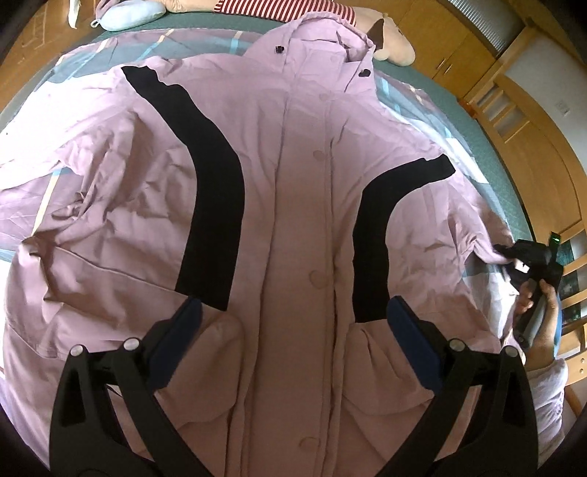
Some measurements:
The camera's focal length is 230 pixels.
- Find the large pink jacket. Give the pixel, then the depth in meters.
= 301,205, 0.223m
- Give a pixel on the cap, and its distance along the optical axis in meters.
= not in frame
